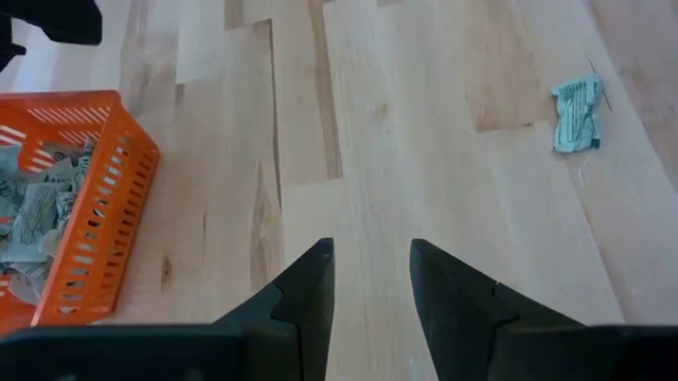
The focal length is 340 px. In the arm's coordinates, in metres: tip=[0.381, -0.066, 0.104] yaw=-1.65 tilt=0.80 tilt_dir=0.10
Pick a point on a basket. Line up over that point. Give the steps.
Basket: at (48, 116)
Where the gripper would land: (392, 296)
Gap right in the image ≈ -0.235 m
Gap up in the image ≈ 0.125 m
Image right, in the arm's axes = (cos(yaw), sin(yaw)) = (cos(-1.65), sin(-1.65)) = (-0.079, -0.997)
Image up, in the arm's axes = (-sin(yaw), cos(yaw)) = (0.997, -0.079)
Move = gap right * image right + gap up * image up = -0.235 * (-0.079, -0.997) + 0.125 * (0.997, -0.079) = (0.143, 0.224) m
Target = tip + move = (0.381, -0.066) + (0.143, 0.224) = (0.524, 0.158) m
Length of the move = sqrt(0.143^2 + 0.224^2) = 0.266 m
Already lined up (within 0.02 m)? 0.266 >= 0.02, so no
